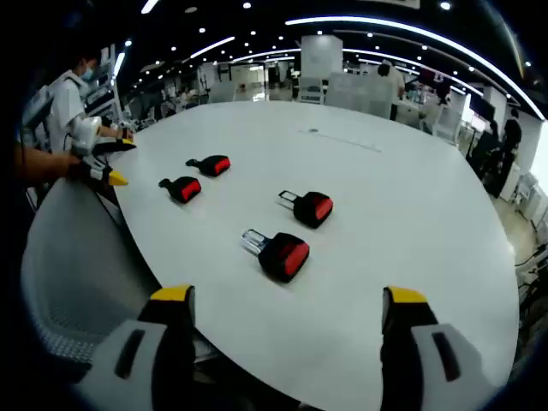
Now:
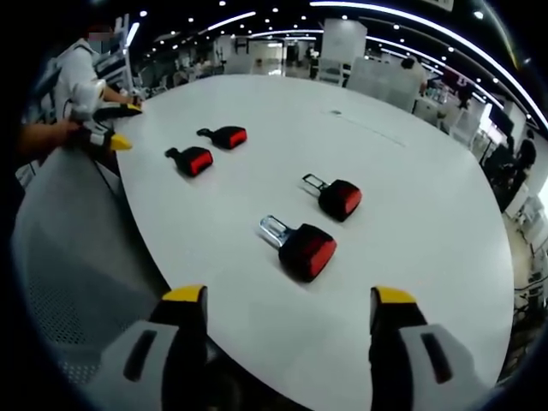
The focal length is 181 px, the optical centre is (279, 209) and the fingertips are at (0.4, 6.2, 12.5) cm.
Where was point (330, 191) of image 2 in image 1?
[303, 202]
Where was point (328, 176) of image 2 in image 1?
[302, 190]
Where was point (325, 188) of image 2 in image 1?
[298, 201]
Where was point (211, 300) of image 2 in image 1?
[198, 300]
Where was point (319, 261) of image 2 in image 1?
[293, 263]
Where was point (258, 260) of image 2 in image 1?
[240, 267]
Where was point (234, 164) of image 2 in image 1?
[220, 190]
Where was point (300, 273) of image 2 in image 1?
[277, 275]
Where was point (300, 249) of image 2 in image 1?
[276, 254]
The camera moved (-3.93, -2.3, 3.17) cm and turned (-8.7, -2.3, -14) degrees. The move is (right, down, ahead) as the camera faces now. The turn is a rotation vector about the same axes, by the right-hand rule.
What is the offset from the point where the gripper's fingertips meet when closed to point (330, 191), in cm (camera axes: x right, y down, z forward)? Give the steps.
Match in image 1: (303, 202)
Lens distortion: too large to triangulate
Depth by eye ≈ 22.6 cm
Right of the camera ≈ 6.6 cm
Down from the camera ≈ -2.3 cm
Offset = (right, down, depth) − fingertips = (6.6, -2.3, 22.6) − (0.4, 6.2, 12.5) = (6.2, -8.5, 10.1) cm
Between the fingers? no
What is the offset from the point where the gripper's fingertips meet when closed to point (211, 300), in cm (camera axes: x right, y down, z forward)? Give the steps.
Match in image 1: (198, 300)
Lens distortion: too large to triangulate
Depth by eye ≈ 15.8 cm
Right of the camera ≈ -7.0 cm
Down from the camera ≈ 9.3 cm
Offset = (right, down, depth) − fingertips = (-7.0, 9.3, 15.8) − (0.4, 6.2, 12.5) = (-7.4, 3.1, 3.3) cm
Between the fingers? no
